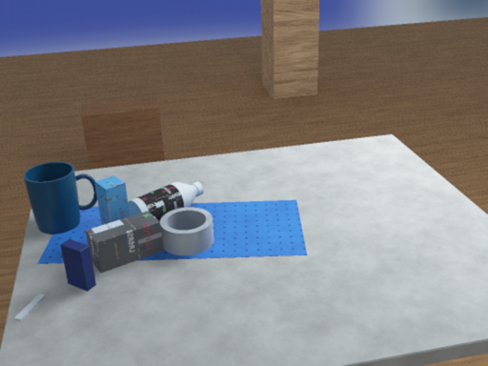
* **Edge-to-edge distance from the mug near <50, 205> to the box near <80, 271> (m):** 0.163 metres
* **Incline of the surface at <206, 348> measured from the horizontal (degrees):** 0 deg
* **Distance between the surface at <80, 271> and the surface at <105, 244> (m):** 0.068 metres
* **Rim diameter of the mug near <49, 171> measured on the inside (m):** 0.090 metres
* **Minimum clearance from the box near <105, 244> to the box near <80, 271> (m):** 0.030 metres
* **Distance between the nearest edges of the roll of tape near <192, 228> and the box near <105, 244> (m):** 0.005 metres
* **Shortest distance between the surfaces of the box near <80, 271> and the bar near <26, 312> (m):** 0.046 metres
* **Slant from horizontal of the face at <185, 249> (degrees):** 90 deg
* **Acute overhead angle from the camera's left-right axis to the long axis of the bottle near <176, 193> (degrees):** 43 deg
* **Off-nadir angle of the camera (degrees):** 63 deg
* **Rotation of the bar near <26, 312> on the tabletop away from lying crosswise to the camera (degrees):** 71 deg
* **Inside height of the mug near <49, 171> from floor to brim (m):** 0.111 metres
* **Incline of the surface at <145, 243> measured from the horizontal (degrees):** 90 deg
